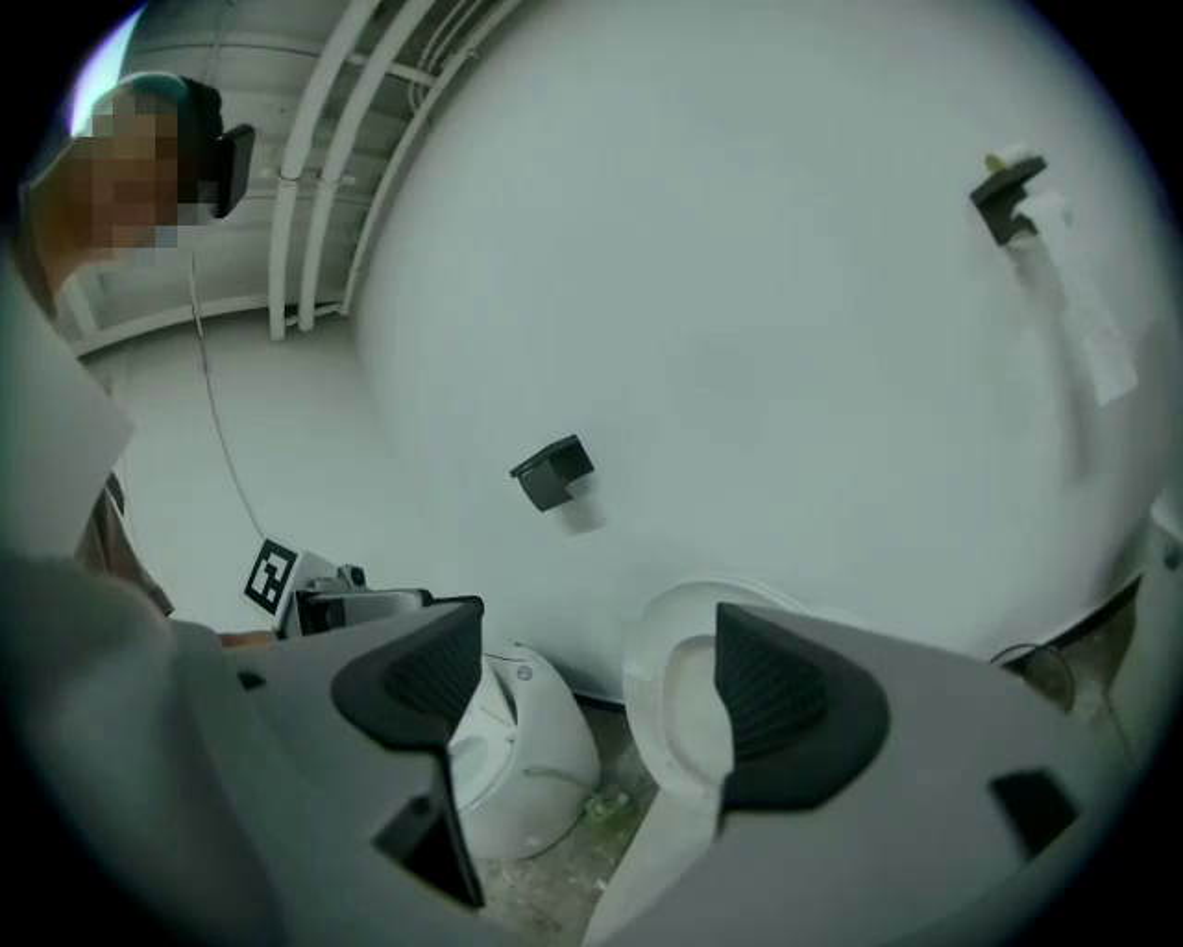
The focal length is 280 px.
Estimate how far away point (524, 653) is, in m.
0.80
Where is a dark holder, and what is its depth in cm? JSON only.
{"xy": [564, 461], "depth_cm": 66.9}
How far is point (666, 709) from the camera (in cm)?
36.1
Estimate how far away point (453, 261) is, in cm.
71.9
